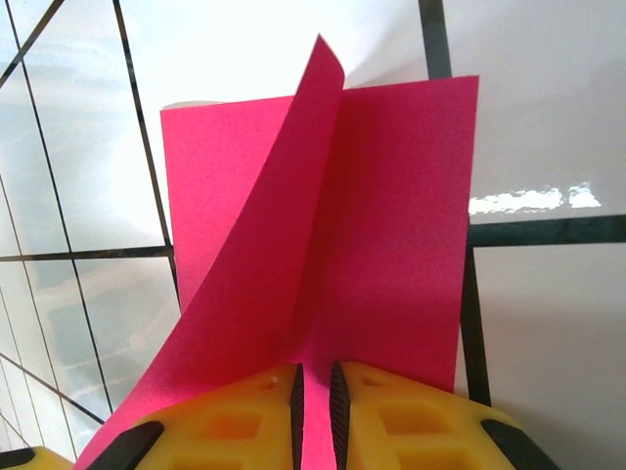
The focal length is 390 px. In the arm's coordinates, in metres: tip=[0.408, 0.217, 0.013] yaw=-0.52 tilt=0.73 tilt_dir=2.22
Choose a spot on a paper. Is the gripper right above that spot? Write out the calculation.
Paper: pixel (318, 201)
Where the gripper would land: (322, 381)
Gap right in the image ≈ 0.002 m
Gap up in the image ≈ 0.044 m
Image right, in the arm's axes = (cos(yaw), sin(yaw)) = (cos(-0.52), sin(-0.52)) = (0.868, -0.497)
Image up, in the arm's axes = (-sin(yaw), cos(yaw)) = (0.497, 0.868)
Move = gap right × image right + gap up × image up = 0.002 × (0.868, -0.497) + 0.044 × (0.497, 0.868) = (0.024, 0.037) m
Goal = tip + move = (0.408, 0.217) + (0.024, 0.037) = (0.432, 0.254) m
Length of the move = √(0.024² + 0.037²) = 0.044 m
Lined up (within 0.02 m)? 0.044 ≥ 0.02, so no
